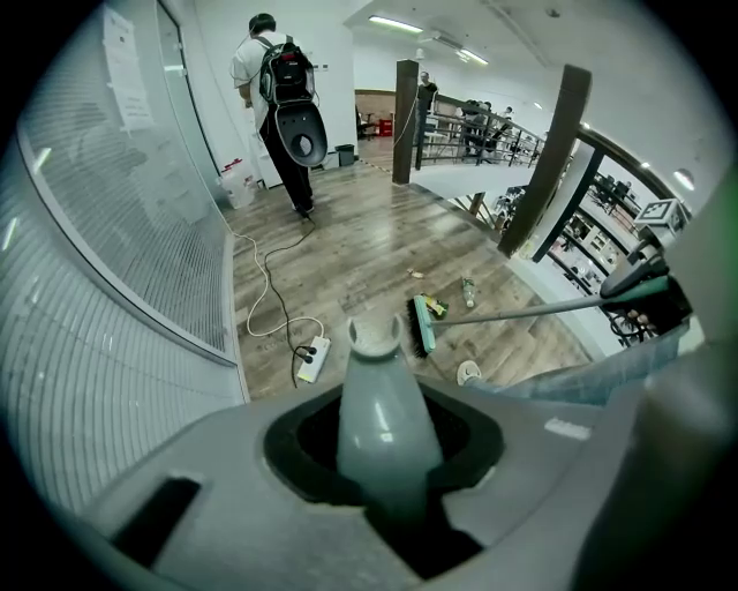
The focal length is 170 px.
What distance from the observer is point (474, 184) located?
7.788ft

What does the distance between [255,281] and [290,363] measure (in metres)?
0.629

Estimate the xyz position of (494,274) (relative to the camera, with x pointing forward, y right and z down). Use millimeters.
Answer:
(1003, 789, -124)

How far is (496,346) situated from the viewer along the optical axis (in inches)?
28.99

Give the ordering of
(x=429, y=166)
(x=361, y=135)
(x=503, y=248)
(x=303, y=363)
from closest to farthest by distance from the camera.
(x=303, y=363) → (x=503, y=248) → (x=429, y=166) → (x=361, y=135)

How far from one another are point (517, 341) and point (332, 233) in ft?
4.488

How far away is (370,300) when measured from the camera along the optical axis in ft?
2.987

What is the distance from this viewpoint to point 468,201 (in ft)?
10.069

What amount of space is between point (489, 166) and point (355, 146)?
232.0 cm

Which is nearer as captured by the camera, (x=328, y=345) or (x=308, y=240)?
(x=328, y=345)

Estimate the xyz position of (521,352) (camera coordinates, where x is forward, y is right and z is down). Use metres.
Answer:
(0.705, 0.758, 0.305)

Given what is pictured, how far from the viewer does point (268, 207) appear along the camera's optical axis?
161.4cm

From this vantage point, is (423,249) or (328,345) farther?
(423,249)

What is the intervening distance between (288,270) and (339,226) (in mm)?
532

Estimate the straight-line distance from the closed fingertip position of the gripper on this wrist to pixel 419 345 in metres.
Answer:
0.692

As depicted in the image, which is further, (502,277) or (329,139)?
(329,139)

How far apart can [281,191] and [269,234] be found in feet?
3.278

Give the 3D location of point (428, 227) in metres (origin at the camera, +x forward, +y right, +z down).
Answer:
(1.283, 0.431, -0.510)

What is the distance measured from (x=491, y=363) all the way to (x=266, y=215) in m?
2.121

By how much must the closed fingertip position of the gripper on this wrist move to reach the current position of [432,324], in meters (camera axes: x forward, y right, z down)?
(0.484, 0.204, 0.060)

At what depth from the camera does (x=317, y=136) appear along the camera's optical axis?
91.6 cm

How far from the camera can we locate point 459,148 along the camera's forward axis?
2126mm

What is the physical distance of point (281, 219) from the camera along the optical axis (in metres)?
1.422

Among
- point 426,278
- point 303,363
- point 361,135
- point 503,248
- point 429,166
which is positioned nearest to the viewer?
point 303,363

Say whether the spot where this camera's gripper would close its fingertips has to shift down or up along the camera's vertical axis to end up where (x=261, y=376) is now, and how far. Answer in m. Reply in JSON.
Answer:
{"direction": "down", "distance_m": 0.337}

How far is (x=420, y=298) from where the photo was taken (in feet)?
2.242

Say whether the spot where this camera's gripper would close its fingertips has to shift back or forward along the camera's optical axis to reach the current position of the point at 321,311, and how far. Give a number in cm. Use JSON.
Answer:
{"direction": "forward", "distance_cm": 76.9}
